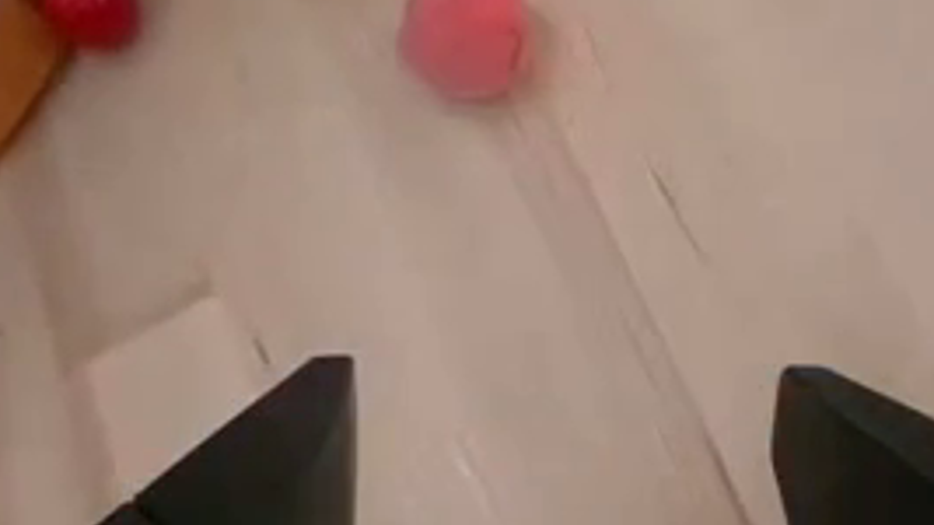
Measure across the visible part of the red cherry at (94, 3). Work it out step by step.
Actual span ≈ 2.4 cm
Edges: (40, 3), (138, 3)
Apparent span = 138 − 40 = 98 px
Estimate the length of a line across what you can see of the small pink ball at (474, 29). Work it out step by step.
Actual span ≈ 3.0 cm
Edges: (402, 15), (536, 42)
Apparent span = √((536 − 402)² + (42 − 15)²) = 137 px
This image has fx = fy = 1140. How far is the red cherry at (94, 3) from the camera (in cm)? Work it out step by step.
Distance = focal length × actual span ÷ apparent span = 1140 × 2.4 ÷ 98 = 27.9 cm
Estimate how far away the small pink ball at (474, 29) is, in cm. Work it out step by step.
Distance = focal length × actual span ÷ apparent span = 1140 × 3.0 ÷ 137 = 25.0 cm
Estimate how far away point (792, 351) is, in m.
0.23
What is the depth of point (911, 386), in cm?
22.4
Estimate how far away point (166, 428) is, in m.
0.27
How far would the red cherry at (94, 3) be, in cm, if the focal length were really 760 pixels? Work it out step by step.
Distance = focal length × actual span ÷ apparent span = 760 × 2.4 ÷ 98 = 18.6 cm
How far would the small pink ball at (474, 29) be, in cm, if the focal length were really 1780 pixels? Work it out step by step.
Distance = focal length × actual span ÷ apparent span = 1780 × 3.0 ÷ 137 = 39.0 cm
